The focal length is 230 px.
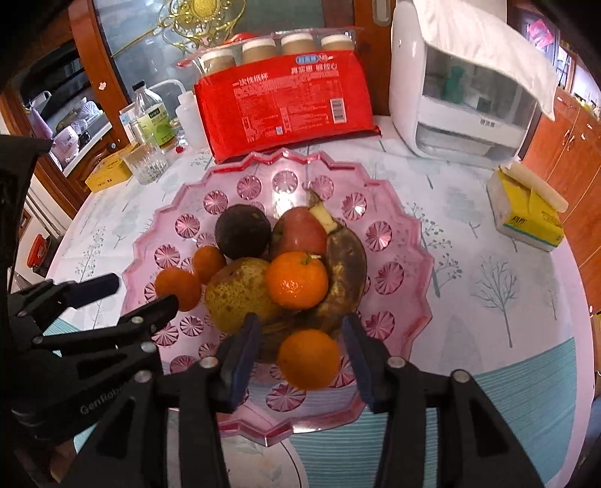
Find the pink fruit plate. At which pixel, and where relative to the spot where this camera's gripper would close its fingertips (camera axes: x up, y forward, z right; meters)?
(409,240), offset (0.051, 0.045, 0.088)

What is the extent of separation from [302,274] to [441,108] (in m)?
0.30

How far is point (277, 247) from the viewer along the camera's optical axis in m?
0.19

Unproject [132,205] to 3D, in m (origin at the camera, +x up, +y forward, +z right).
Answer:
(0.102, 0.348, -0.327)

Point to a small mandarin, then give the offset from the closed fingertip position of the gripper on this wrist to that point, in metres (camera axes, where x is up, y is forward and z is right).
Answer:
(209, 263), offset (0.032, 0.075, -0.088)

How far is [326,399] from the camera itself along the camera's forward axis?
0.12 meters

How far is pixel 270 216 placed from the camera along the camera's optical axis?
261 mm

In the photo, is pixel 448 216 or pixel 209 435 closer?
pixel 209 435

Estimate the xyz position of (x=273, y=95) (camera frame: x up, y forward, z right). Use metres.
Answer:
(0.245, 0.280, -0.042)

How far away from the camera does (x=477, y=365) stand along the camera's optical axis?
0.16 metres

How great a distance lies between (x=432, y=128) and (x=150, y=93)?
1.848 feet

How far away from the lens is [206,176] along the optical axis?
240 millimetres

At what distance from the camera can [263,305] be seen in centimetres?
16.9

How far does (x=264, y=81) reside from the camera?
0.26 m

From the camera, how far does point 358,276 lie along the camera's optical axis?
0.561ft

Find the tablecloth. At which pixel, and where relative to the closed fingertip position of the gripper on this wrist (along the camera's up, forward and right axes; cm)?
[488,263], offset (3.0, 8.6, 23.2)

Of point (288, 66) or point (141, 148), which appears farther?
point (141, 148)

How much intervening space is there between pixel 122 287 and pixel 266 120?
32.8cm

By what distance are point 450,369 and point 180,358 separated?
246mm

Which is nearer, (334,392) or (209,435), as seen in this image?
(209,435)
